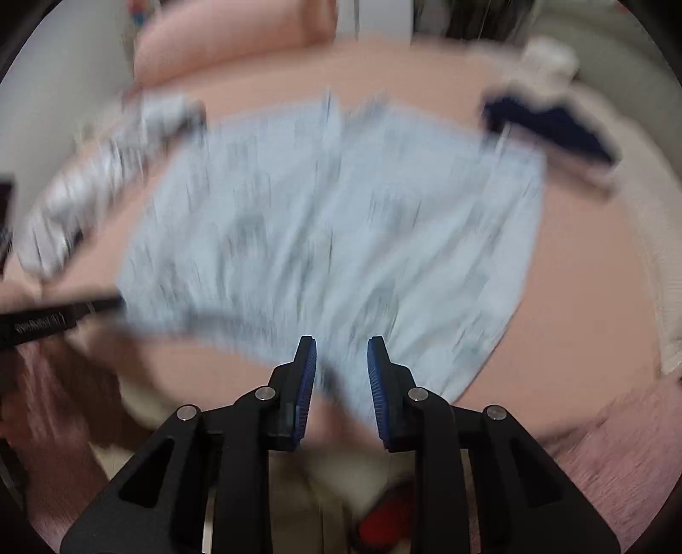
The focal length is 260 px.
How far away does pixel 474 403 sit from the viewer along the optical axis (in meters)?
0.12

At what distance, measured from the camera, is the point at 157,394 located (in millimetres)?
131

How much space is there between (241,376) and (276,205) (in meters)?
0.14

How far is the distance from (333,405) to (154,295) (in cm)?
16.0

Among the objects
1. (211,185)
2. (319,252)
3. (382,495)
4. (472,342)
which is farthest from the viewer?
(211,185)

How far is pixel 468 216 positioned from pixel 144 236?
30.2 cm

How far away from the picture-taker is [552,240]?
0.580ft

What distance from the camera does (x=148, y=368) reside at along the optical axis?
0.464 ft

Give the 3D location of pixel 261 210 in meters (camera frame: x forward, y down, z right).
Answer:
(0.204, -0.059, -0.064)

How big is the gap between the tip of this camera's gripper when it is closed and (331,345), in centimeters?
1.6

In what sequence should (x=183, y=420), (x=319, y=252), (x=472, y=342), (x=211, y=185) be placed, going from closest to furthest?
(x=183, y=420)
(x=472, y=342)
(x=319, y=252)
(x=211, y=185)

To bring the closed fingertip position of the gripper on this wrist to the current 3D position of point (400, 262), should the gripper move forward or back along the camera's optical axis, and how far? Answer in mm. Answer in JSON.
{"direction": "forward", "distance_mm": 38}

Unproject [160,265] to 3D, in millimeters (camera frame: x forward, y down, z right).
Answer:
(187, -15, -154)

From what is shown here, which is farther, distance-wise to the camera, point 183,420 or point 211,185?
point 211,185

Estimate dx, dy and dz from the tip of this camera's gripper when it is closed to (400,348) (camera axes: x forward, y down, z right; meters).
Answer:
(0.011, 0.000, 0.032)

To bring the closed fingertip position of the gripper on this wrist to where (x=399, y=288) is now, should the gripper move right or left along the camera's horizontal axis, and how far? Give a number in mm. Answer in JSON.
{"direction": "right", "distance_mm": 35}

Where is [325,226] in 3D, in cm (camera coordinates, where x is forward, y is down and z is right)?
(18.8, -4.1, -1.1)

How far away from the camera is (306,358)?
0.10m

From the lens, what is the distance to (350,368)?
137 mm

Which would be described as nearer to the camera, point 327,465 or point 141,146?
point 327,465

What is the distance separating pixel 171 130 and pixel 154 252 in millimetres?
256

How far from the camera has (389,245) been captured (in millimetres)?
175

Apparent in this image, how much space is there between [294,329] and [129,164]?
0.37m

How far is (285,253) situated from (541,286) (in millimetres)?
190

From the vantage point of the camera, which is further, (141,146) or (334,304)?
(141,146)

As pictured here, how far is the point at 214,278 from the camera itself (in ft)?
0.57

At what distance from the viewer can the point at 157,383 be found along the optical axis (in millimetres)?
136
